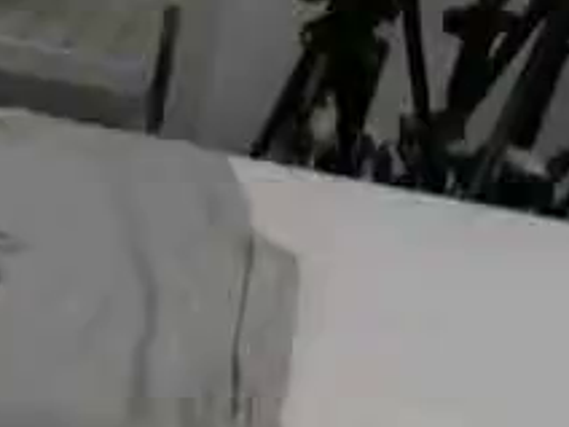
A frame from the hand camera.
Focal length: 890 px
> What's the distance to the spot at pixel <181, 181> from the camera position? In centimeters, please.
It's 68.6 centimeters away.
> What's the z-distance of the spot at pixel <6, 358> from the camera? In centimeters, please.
The depth is 44.1 centimeters.
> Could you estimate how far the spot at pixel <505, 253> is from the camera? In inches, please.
Roughly 27.6 inches from the viewpoint.
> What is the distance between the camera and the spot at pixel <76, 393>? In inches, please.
16.9 inches.
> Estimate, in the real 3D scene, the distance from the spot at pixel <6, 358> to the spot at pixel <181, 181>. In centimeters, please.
I'd say 27.2 centimeters.
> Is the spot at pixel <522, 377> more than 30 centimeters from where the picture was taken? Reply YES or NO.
YES
